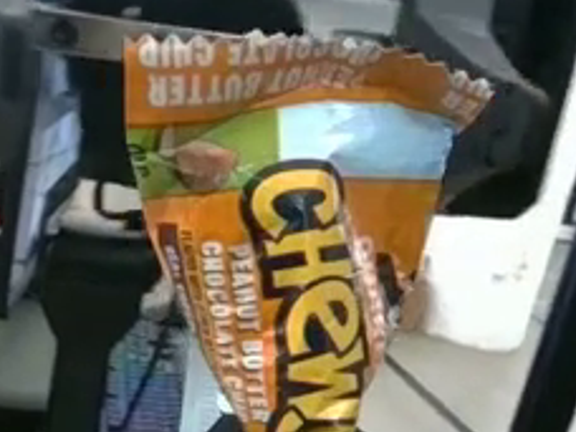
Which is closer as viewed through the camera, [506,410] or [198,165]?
[198,165]

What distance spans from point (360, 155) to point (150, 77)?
22 mm

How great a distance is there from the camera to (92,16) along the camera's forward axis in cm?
18.1

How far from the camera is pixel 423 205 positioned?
3.32 inches

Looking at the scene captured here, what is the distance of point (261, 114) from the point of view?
0.079 m

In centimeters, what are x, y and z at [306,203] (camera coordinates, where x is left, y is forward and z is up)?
(-0.2, 7.9, 0.1)

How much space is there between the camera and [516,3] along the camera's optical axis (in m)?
0.197

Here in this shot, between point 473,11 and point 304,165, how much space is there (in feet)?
0.378

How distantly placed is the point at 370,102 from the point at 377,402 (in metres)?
3.545

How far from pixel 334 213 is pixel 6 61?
53 millimetres

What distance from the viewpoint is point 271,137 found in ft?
0.261

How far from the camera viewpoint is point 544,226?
4.387 m

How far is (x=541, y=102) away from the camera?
133 millimetres

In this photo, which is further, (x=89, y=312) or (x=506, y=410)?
(x=506, y=410)

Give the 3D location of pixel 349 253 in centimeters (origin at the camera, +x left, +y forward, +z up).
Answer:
(-0.6, 8.0, -0.4)

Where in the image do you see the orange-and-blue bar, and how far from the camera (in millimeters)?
(296, 289), 80 millimeters

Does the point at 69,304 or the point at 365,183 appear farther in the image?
the point at 69,304

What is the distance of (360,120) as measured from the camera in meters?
0.082
